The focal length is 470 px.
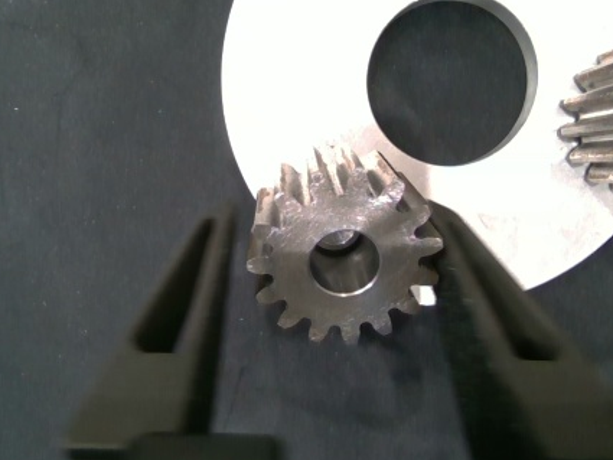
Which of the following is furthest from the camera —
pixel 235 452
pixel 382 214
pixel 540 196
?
pixel 540 196

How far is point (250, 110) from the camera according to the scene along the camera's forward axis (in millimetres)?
139

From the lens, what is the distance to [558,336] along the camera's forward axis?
83mm

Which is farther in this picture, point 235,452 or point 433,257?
point 433,257

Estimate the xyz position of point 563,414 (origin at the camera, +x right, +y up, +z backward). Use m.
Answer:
(0.038, -0.028, -0.071)

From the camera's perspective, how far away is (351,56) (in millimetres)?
138

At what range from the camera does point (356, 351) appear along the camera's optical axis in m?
0.160

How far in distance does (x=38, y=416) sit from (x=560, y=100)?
0.200 meters

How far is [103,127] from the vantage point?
14.8 cm

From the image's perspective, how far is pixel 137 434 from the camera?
0.210 ft

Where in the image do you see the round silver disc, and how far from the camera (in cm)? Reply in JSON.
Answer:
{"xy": [303, 87], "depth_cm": 13.9}

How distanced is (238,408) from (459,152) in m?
0.113

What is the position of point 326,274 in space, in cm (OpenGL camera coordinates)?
(0.5, -1.1, -11.2)

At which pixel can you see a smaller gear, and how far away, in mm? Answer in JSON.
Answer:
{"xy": [345, 253], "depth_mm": 118}

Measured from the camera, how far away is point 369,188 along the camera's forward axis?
103mm

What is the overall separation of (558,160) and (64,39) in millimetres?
158

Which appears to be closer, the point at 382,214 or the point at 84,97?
the point at 382,214

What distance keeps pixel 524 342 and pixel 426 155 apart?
7.8 centimetres

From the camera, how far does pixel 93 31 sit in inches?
5.66
